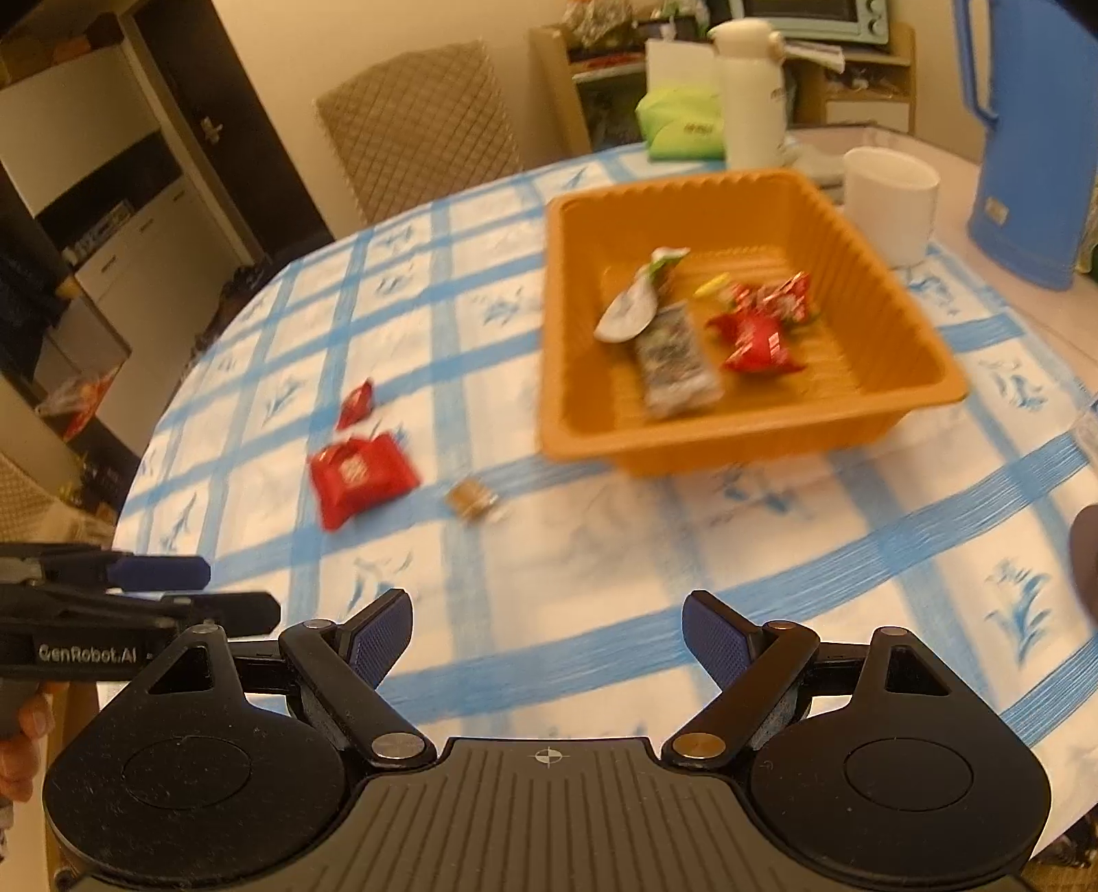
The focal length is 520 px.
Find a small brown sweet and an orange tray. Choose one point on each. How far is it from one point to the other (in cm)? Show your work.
Small brown sweet: pixel (471, 497), depth ≈ 29.1 cm
Orange tray: pixel (747, 431), depth ≈ 20.5 cm
Difference across the image ≈ 13.2 cm
Depth difference = 29.1 - 20.5 = 8.6 cm
Straight-line distance = √(difference across the image² + depth difference²) = √(13.2² + 8.6²) = 15.8 cm
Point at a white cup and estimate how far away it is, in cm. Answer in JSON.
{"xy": [889, 203], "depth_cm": 28.4}
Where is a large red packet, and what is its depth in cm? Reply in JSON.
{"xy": [361, 473], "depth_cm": 30.5}
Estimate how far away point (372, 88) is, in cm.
88.5
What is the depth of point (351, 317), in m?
0.48
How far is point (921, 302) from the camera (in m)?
0.30
